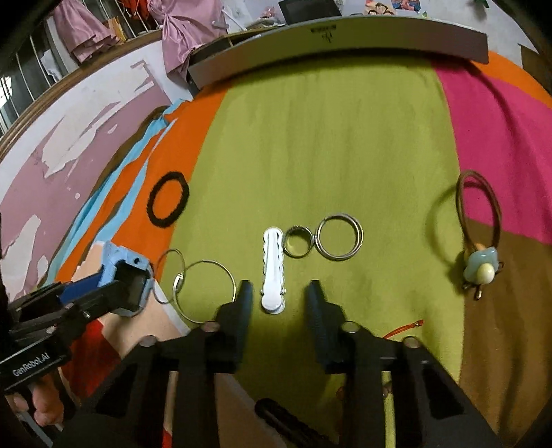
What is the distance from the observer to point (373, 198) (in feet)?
0.349

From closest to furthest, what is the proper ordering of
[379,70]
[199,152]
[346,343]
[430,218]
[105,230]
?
[346,343], [430,218], [379,70], [199,152], [105,230]

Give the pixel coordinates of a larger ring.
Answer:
[340, 236]

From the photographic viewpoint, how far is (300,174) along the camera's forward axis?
0.125 meters

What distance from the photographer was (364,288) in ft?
0.306

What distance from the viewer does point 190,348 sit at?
62mm

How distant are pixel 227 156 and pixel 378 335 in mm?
147

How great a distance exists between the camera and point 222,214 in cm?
13.2

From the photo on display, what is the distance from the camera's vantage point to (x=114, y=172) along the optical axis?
0.629m

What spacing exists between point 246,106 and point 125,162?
75.3cm

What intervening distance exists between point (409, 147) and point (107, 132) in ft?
3.501

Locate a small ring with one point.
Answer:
[298, 243]

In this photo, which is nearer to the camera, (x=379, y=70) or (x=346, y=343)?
(x=346, y=343)

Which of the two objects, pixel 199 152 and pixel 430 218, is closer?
pixel 430 218

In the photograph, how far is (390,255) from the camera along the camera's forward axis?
0.309ft

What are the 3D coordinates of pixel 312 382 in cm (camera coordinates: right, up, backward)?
(1.7, -7.4, -7.8)

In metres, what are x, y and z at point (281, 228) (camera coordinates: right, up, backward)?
(0.003, -0.003, -0.119)

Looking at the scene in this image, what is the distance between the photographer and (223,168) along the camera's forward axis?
0.474 ft

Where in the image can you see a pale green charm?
[480, 269]

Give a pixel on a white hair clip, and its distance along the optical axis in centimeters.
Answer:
[272, 269], 10.9 centimeters

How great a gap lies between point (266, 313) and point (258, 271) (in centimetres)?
2.3
